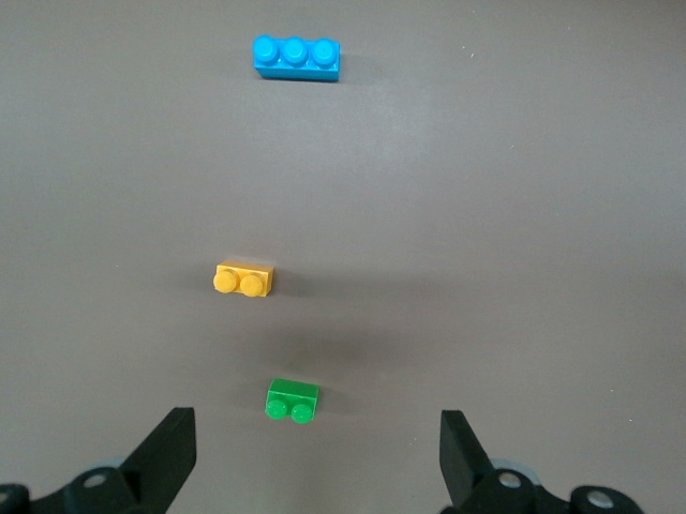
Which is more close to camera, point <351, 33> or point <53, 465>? Looks like point <351, 33>.
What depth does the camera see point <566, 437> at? The depth is 58 cm.
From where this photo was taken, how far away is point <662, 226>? I'd estimate 53 cm.
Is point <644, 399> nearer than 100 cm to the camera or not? yes
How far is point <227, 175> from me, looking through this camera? I'd say 52 cm.
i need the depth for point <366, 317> Approximately 55 cm.
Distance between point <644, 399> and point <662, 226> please 24 cm or so.
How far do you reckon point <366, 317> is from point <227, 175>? About 25 cm.
